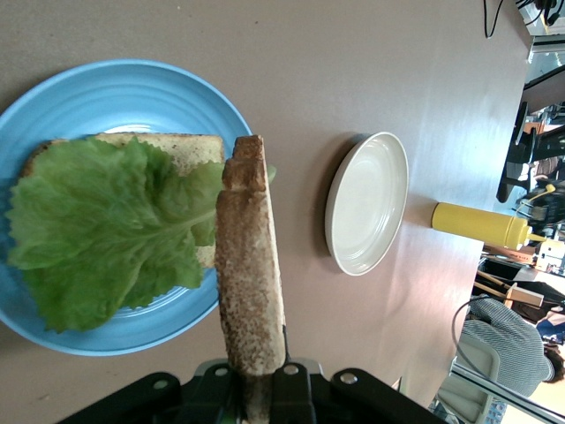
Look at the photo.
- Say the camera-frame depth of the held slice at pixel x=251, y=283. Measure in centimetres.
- 10.6 centimetres
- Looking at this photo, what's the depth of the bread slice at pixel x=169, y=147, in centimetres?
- 23.5 centimetres
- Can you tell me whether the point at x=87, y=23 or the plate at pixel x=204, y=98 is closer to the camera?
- The point at x=87, y=23
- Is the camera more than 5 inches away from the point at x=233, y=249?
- No
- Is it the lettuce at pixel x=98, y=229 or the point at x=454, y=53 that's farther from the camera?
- The point at x=454, y=53
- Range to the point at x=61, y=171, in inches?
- 7.6 inches
